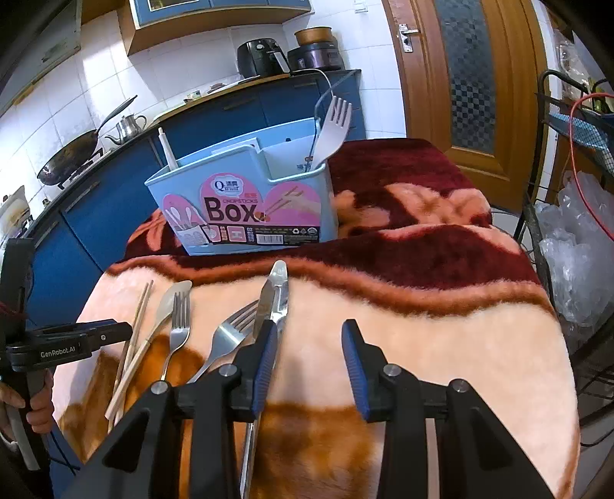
**What's the camera's distance to the spot at (484, 261)? In mm, please. Return JSON.**
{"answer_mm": 155}

**What's the camera's distance to the spot at (412, 91)? In mm, please. Return JSON.**
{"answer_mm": 896}

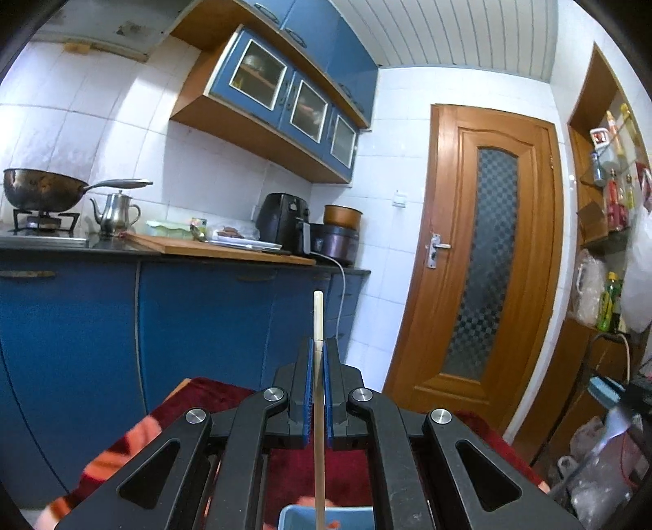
**What's the camera's distance to the spot at (371, 214)? In mm, please. Return JSON.**
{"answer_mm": 1479}

**What's the camera's distance to the spot at (479, 202)? In mm, please. Return JSON.**
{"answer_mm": 1093}

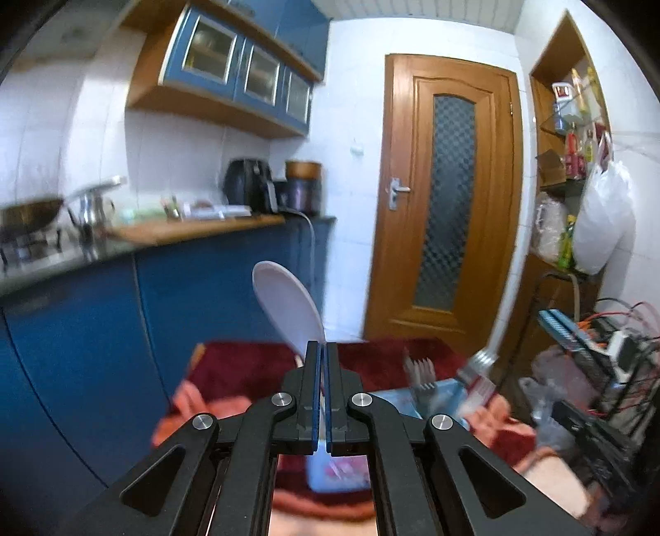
**What's the camera's distance to the spot at (144, 233)? In mm, please. Return JSON.**
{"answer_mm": 551}

**What's the camera's distance to the spot at (419, 209)? In mm, please. Return JSON.**
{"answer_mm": 1289}

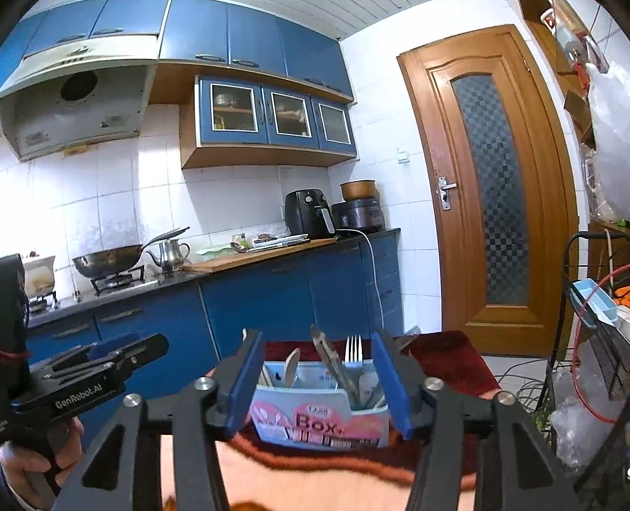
**What's the camera's distance to the spot at (462, 277)? In mm, please. Return JSON.**
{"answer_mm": 1252}

**What's the camera's distance to the spot at (301, 377)? In mm, please. Return JSON.**
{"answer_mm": 327}

